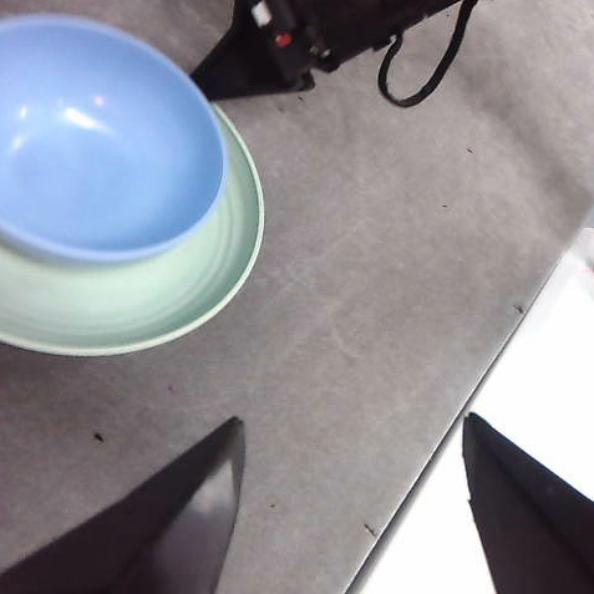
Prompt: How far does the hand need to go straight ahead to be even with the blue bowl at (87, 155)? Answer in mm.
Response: approx. 214 millimeters

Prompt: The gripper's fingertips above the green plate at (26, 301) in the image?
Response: no

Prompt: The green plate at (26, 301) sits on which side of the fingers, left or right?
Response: left

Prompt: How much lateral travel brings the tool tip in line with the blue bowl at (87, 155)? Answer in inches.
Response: left: 5.8 inches

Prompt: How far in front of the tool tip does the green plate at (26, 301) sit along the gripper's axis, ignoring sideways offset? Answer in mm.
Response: approx. 150 millimeters

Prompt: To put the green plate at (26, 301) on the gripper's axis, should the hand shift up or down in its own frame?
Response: down

